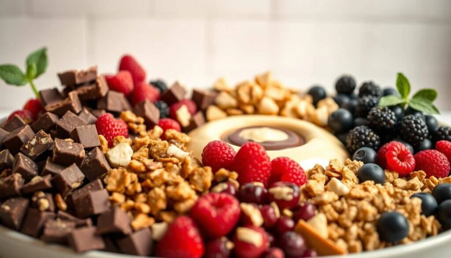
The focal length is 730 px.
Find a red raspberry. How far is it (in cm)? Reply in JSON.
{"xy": [216, 214], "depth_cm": 31.3}
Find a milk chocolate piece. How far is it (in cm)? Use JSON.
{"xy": [77, 76], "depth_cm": 41.6}
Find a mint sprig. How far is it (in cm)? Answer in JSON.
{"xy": [415, 100], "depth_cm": 43.5}
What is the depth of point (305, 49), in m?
0.619
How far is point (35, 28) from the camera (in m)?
0.592
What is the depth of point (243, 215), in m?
0.320
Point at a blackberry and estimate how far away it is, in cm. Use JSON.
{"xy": [362, 139], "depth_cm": 40.8}
